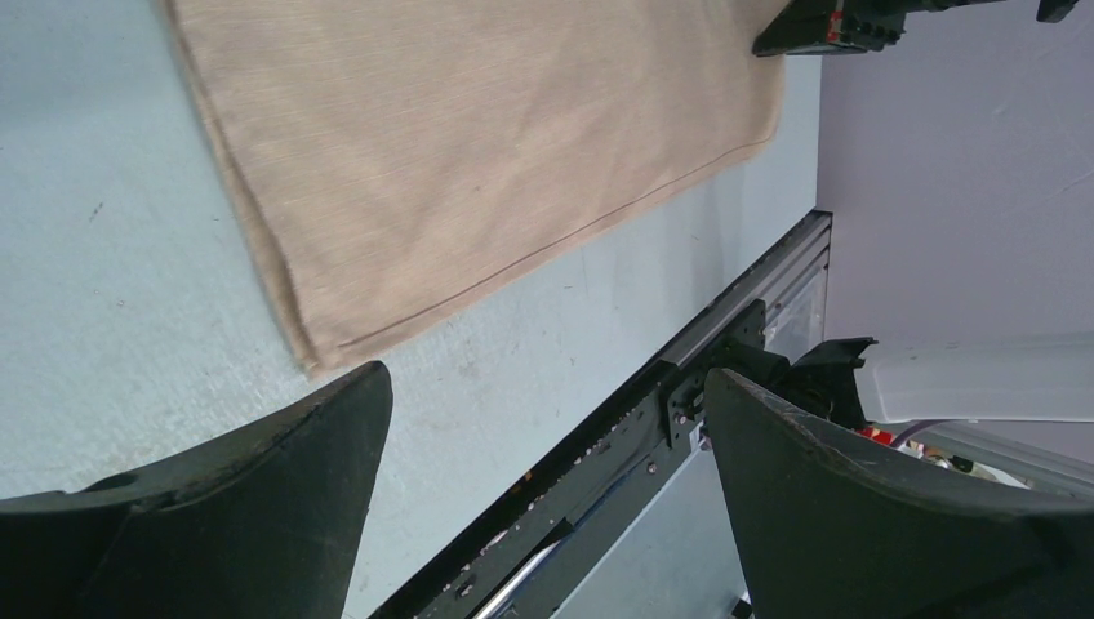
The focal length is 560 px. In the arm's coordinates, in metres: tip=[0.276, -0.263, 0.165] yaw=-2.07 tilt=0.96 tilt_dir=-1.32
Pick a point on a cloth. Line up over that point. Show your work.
Cloth: pixel (445, 134)
Going straight down, the gripper lands at: (303, 285)
Offset right in the image ≈ 0.082 m
Offset up in the image ≈ 0.065 m
Image right, in the arm's axes = (cos(yaw), sin(yaw)) = (cos(-2.07), sin(-2.07)) = (-0.479, -0.878)
Image up, in the arm's axes = (-sin(yaw), cos(yaw)) = (0.878, -0.479)
Move = offset right · image right + offset up · image up = 0.082 · (-0.479, -0.878) + 0.065 · (0.878, -0.479) = (0.018, -0.103) m
Target = tip + move = (0.276, -0.263) + (0.018, -0.103) = (0.294, -0.366) m
Distance to move = √(0.018² + (-0.103)²) = 0.105 m
Already lined up (within 0.02 m)? 0.105 ≥ 0.02, so no
